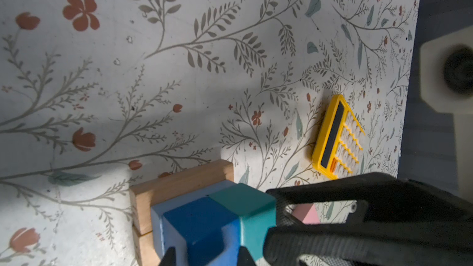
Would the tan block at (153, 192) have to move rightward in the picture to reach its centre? yes
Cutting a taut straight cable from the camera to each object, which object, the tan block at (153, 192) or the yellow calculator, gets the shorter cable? the tan block
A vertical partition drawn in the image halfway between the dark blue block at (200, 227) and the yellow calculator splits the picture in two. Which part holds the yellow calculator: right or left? right
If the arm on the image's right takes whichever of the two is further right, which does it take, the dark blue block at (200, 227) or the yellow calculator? the yellow calculator
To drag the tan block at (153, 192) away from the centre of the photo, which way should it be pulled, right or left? left
